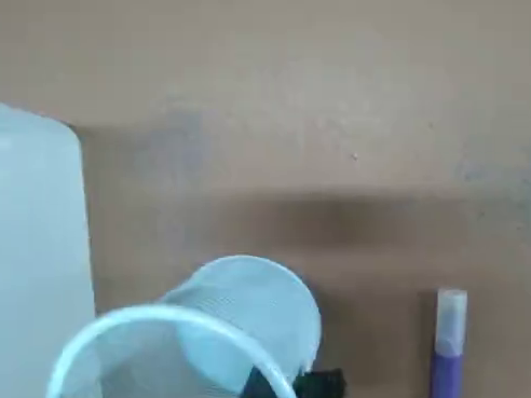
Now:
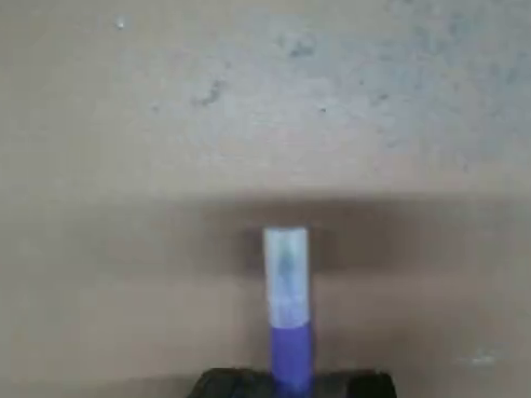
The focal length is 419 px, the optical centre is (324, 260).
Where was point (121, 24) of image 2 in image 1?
[356, 155]
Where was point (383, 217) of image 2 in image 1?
[515, 284]
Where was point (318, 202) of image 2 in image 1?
[473, 273]
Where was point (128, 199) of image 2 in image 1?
[348, 267]
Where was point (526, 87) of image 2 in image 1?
out of view
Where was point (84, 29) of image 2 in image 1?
[333, 160]
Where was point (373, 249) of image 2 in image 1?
[507, 304]
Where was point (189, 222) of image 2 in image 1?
[386, 283]
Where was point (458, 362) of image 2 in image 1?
out of view
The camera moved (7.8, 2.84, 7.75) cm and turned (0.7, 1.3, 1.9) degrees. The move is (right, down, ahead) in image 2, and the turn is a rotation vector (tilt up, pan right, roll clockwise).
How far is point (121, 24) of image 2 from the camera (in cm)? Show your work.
In image 1: (356, 155)
Lens distortion: small
With the camera's turn undone = (356, 155) rotated by (-0.7, -1.3, -1.9) degrees = (343, 160)
Disparity in x = 343 - 121 = 222 px
Pixels from centre = 343 - 324 = 19 px
Depth = (focal length * move right - pixels from centre * move ahead) / disparity = (419 * 7.8 - 19 * 7.75) / 222 = (3268.2 - 147.25) / 222 = 3120.95 / 222 = 14.1 cm
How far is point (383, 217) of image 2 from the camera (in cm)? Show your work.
In image 1: (515, 284)
Lens distortion: small
With the camera's turn undone = (515, 284) rotated by (-0.7, -1.3, -1.9) degrees = (505, 283)
Disparity in x = 505 - 383 = 122 px
Pixels from centre = 505 - 324 = 181 px
Depth = (focal length * move right - pixels from centre * move ahead) / disparity = (419 * 7.8 - 181 * 7.75) / 122 = (3268.2 - 1402.75) / 122 = 1865.45 / 122 = 15.3 cm
